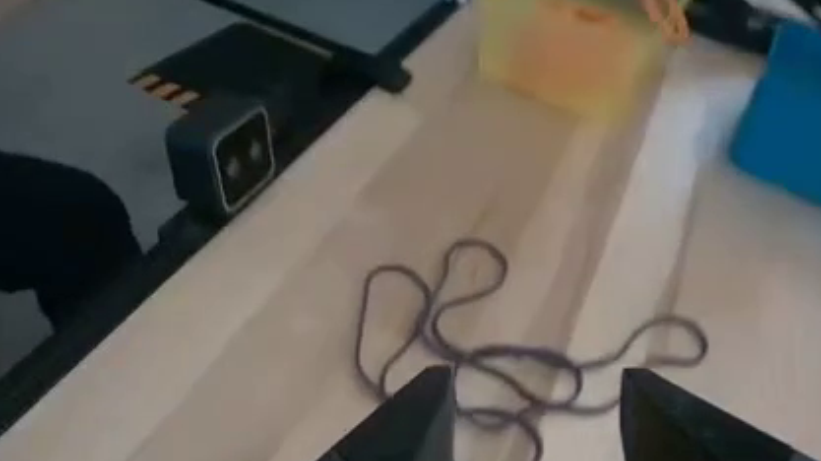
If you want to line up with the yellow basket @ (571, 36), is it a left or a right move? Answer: right
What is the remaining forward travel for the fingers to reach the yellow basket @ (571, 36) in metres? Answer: 0.361
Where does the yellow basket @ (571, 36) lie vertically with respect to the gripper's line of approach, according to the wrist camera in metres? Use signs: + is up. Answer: 0.062
